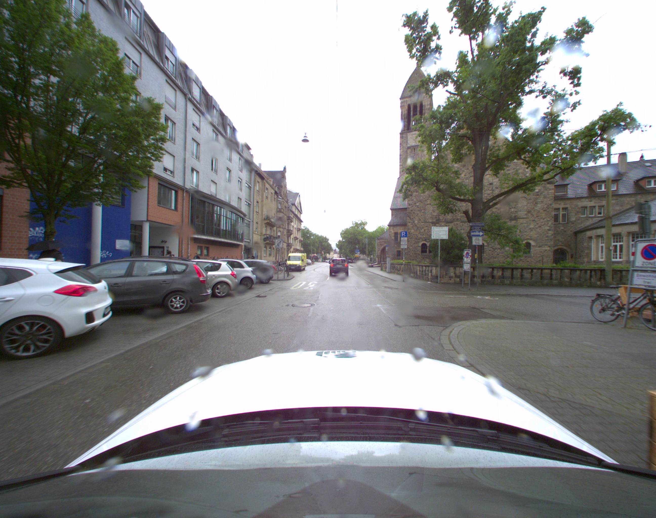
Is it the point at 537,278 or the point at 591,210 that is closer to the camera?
the point at 537,278

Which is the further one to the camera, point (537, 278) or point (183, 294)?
point (537, 278)

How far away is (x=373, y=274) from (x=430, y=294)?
47.0 feet

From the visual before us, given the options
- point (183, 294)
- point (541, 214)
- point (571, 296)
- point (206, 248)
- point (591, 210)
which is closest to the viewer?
point (183, 294)

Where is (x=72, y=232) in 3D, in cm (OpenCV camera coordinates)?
(-1444, -136, 1364)

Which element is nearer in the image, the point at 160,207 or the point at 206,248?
the point at 160,207

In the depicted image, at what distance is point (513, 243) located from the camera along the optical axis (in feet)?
61.5

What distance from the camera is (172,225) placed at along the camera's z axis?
20518 millimetres

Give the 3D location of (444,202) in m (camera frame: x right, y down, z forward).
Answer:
(9.48, -4.57, 20.74)

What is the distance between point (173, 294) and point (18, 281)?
3117 mm

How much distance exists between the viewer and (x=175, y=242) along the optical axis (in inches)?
842

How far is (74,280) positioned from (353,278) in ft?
55.0

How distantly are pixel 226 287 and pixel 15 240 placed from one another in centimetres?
947

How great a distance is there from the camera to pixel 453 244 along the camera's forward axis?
29709 millimetres

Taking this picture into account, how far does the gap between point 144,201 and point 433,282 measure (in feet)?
68.8

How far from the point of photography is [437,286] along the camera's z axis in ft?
45.9

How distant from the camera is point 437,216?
109 ft

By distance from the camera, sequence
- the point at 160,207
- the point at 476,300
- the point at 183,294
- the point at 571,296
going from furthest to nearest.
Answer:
the point at 160,207 → the point at 571,296 → the point at 476,300 → the point at 183,294

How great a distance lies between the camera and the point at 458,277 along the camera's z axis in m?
15.5

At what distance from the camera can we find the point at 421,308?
755 cm

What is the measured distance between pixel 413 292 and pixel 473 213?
1139 cm

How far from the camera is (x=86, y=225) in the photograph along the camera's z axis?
14293 millimetres

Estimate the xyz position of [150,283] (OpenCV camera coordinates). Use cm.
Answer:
(-482, 67, 650)
